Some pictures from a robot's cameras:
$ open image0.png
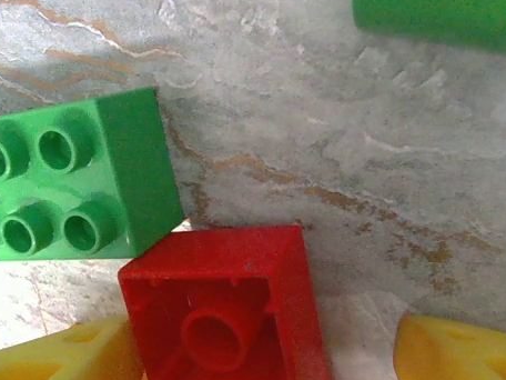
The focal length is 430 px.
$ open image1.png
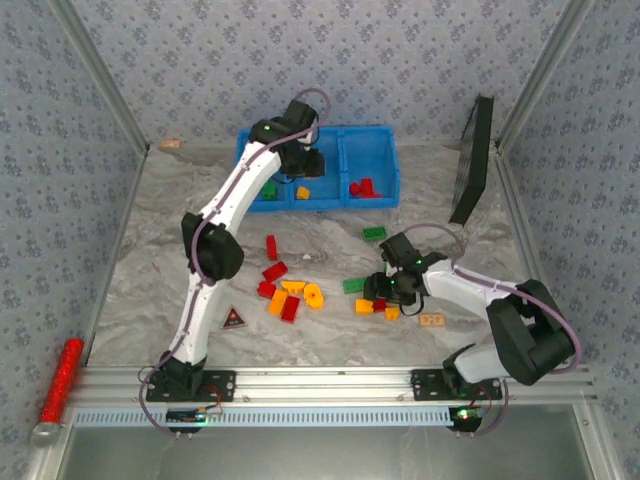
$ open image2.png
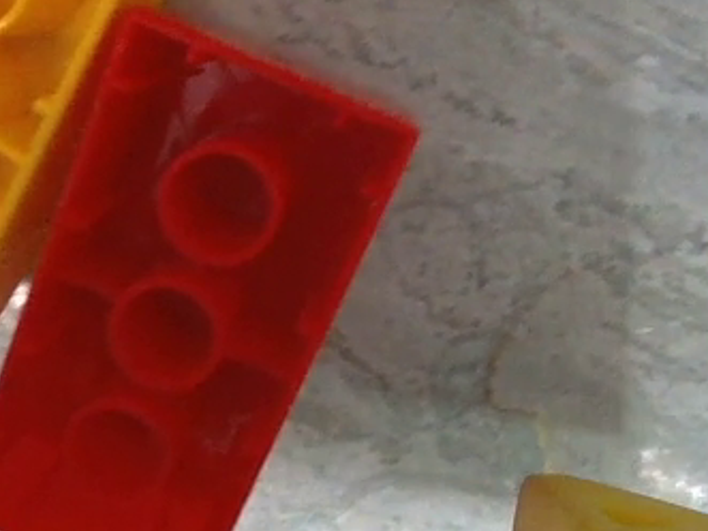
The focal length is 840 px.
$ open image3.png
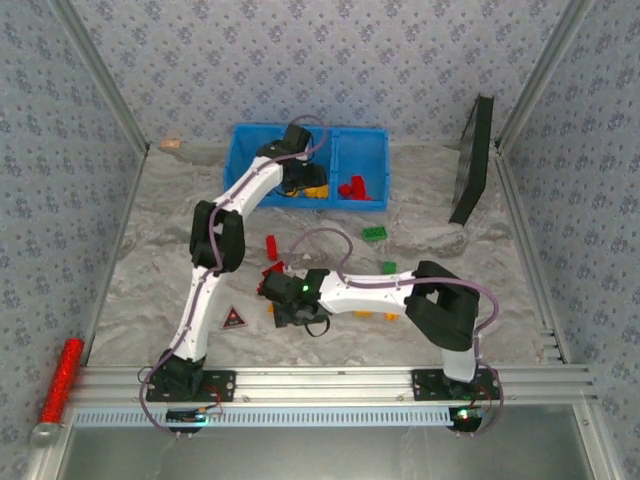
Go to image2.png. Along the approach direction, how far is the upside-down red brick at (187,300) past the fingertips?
1.4 cm
